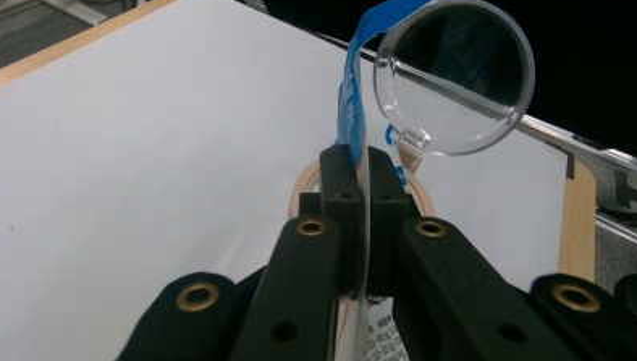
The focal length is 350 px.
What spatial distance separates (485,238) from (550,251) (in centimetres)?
6.2

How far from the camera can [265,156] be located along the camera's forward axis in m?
0.319

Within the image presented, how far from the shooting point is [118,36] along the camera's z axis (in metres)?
0.390

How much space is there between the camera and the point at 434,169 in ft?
1.123

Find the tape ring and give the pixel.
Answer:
(303, 185)

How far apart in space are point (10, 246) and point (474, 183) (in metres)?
0.375

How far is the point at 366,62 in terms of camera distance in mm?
429

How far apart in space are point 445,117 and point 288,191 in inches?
5.98

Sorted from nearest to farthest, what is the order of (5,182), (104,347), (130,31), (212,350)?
(212,350)
(104,347)
(5,182)
(130,31)

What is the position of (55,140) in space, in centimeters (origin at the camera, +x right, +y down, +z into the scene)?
(-21.8, -3.4, 29.6)

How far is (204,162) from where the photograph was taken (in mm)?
304

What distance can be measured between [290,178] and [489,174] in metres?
0.202

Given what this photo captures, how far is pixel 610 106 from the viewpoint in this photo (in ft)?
3.372

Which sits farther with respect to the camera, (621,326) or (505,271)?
(505,271)

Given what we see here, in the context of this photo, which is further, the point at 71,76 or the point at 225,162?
the point at 71,76

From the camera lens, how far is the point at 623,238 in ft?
3.828

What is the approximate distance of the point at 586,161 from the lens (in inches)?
53.77

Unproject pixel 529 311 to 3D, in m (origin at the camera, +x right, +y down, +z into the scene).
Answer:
(0.033, 0.021, 0.054)
